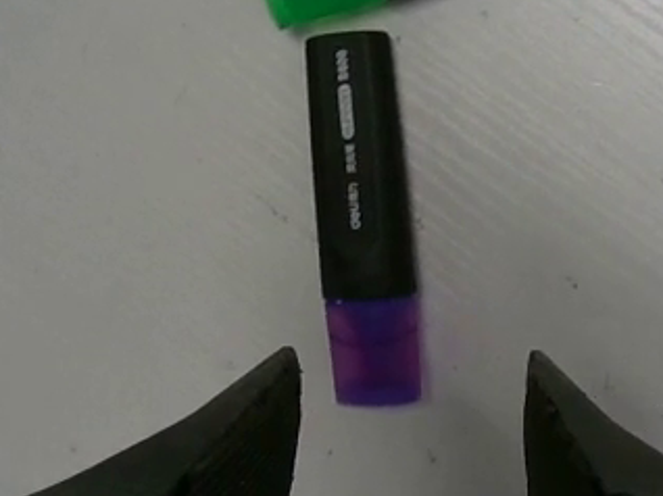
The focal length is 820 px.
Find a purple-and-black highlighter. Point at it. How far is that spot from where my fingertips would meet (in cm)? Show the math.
Where the fingertips would meet: at (410, 368), depth ≈ 14.9 cm
Purple-and-black highlighter: at (363, 201), depth ≈ 22.3 cm
Forward = object depth - fingertip depth = 22.3 - 14.9 = 7.4 cm
Right of the fingertips ≈ -1.6 cm
Down from the fingertips ≈ -3.7 cm
Distance = sqrt(forward^2 + right^2 + down^2) = sqrt(7.4^2 + (-1.6)^2 + (-3.7)^2) = 8.4 cm
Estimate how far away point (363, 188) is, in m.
0.223
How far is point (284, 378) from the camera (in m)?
0.135
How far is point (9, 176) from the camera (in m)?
0.259
